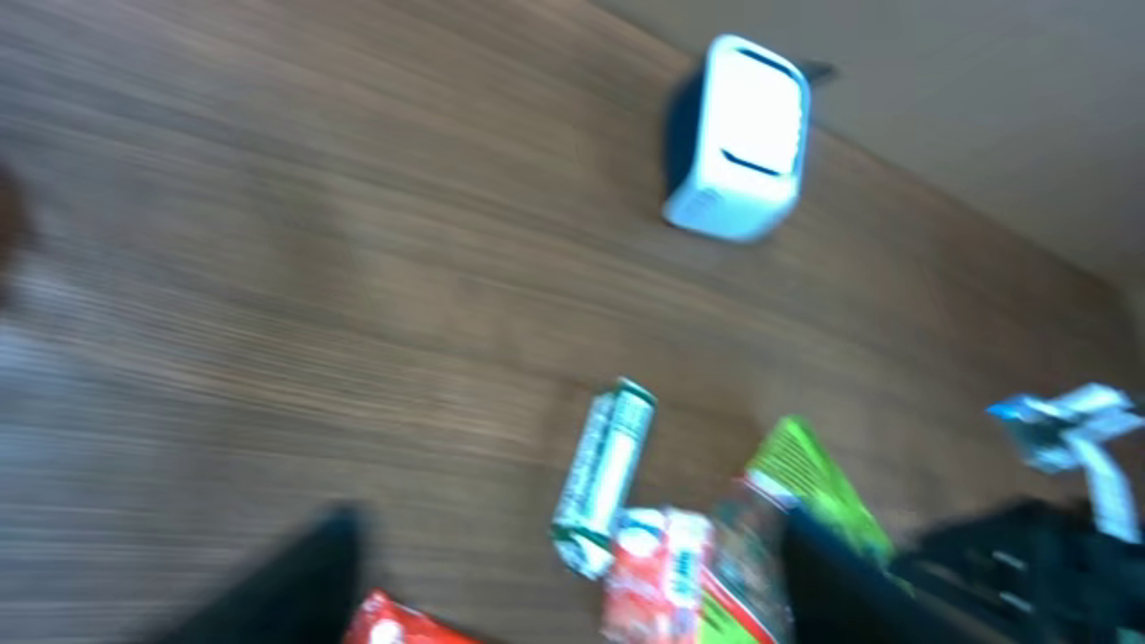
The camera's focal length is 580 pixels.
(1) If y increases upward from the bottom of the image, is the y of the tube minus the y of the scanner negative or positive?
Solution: negative
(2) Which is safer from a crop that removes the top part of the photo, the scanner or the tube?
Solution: the tube
